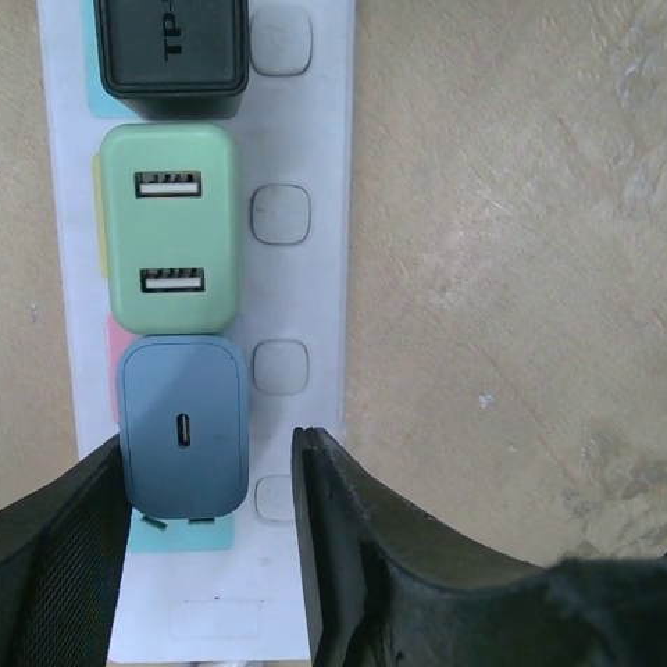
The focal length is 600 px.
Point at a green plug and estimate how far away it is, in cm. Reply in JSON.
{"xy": [168, 229], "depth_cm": 11.4}
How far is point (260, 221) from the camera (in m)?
0.162
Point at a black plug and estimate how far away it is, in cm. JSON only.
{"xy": [171, 49], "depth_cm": 11.4}
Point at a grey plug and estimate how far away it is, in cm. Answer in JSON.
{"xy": [182, 424], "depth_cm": 12.6}
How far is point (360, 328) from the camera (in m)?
0.197
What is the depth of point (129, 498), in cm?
13.0
